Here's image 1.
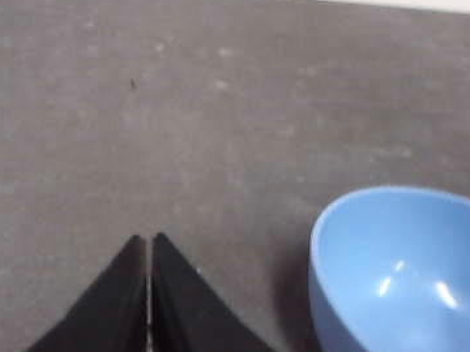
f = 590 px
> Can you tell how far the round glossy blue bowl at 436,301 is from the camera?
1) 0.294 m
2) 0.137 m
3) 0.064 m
1
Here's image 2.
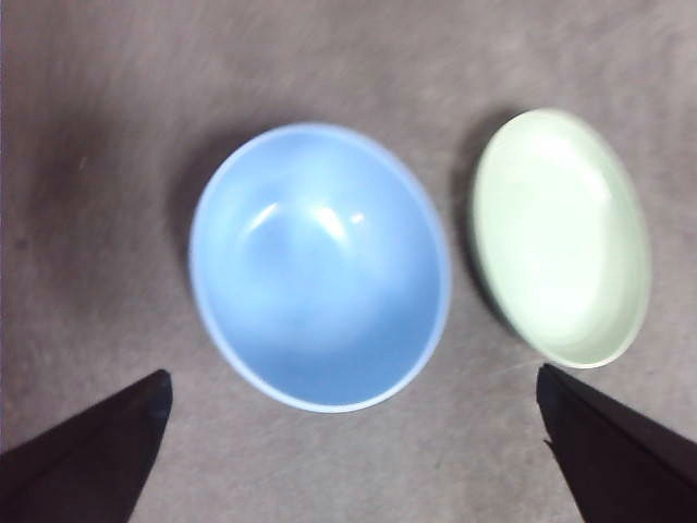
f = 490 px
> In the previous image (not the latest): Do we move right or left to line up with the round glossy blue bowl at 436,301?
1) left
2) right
2
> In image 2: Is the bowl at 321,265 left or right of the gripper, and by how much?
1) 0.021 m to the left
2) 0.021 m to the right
1
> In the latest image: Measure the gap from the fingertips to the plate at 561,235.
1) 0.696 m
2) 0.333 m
2
